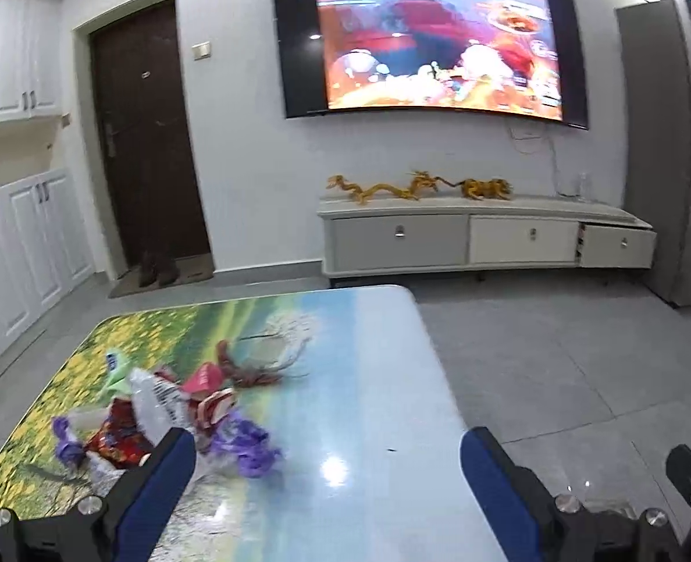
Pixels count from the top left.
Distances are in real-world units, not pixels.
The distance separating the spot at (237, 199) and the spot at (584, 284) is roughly 1.85 m.
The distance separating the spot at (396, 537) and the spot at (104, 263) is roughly 2.67 m.
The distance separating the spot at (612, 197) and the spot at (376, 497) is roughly 2.22 m.
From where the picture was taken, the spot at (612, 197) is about 1.65 m away.
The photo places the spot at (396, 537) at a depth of 0.20 m.
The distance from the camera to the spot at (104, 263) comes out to 2.16 m.
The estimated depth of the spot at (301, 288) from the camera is 1.71 m.
